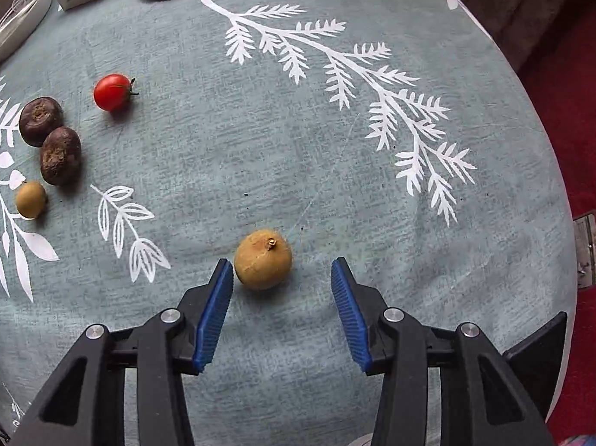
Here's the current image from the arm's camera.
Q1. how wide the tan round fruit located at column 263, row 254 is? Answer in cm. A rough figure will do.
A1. Something like 3 centimeters.

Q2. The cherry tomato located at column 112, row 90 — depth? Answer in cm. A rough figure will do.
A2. About 14 centimeters.

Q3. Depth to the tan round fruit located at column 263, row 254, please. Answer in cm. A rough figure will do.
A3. About 12 centimeters.

